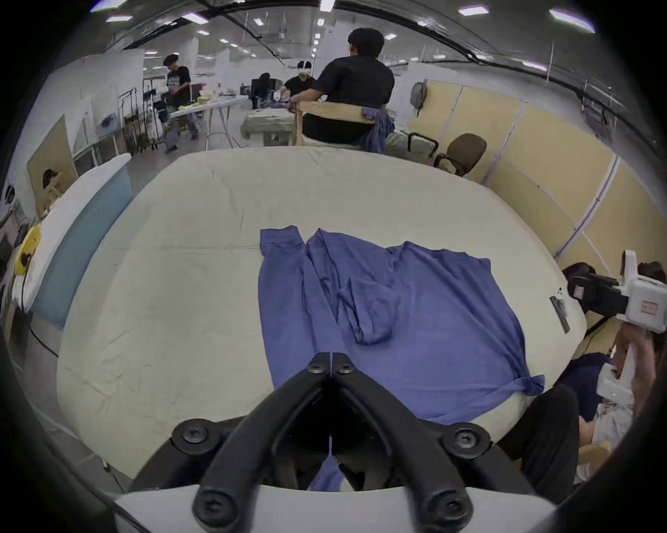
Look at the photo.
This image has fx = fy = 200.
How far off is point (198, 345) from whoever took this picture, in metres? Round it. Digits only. 0.24
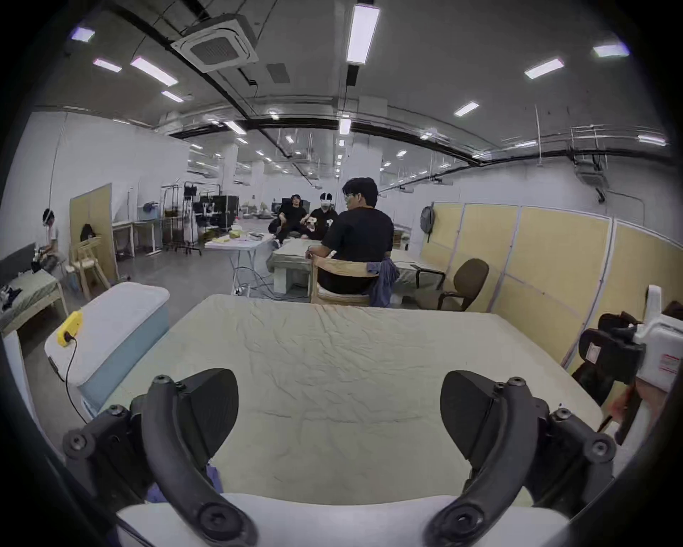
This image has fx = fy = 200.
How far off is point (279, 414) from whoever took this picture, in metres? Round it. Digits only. 0.46
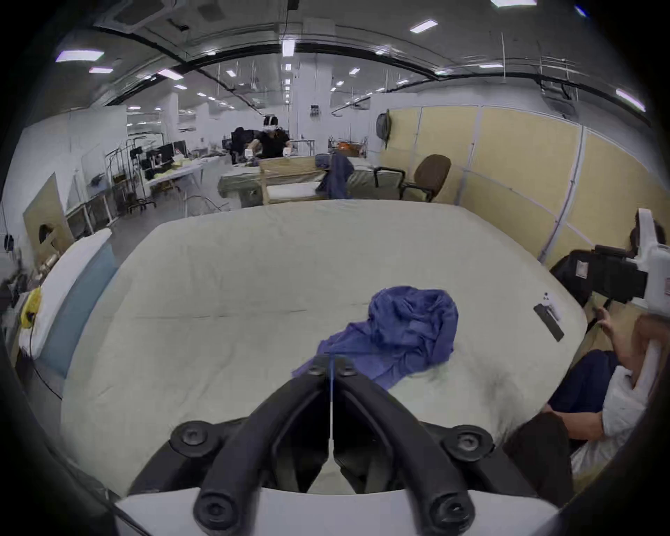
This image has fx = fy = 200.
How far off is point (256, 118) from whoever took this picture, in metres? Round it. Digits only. 5.06
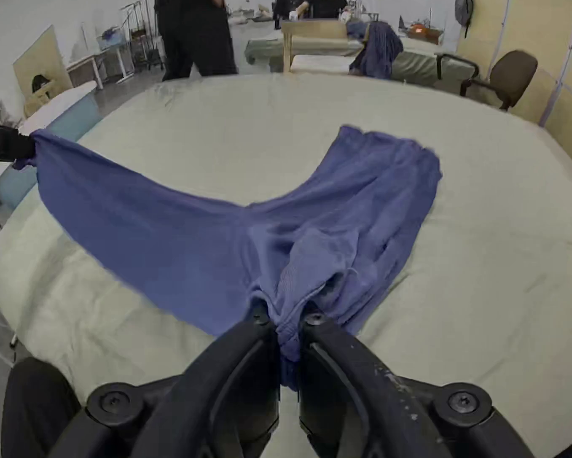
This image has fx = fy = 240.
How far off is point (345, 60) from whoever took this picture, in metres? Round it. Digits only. 1.12
